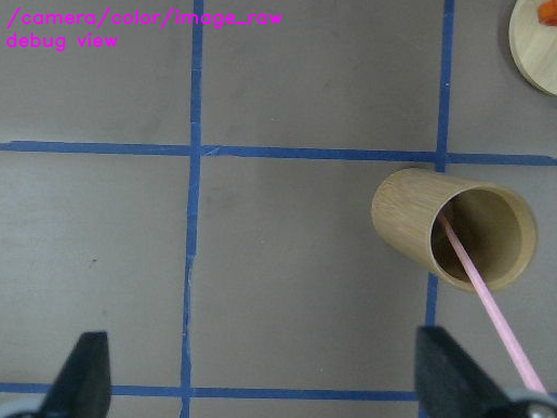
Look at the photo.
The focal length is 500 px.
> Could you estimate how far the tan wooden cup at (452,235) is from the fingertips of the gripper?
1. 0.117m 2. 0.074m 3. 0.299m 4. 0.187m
3
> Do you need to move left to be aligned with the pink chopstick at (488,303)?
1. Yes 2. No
2
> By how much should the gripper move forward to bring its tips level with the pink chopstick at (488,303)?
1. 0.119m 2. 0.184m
2
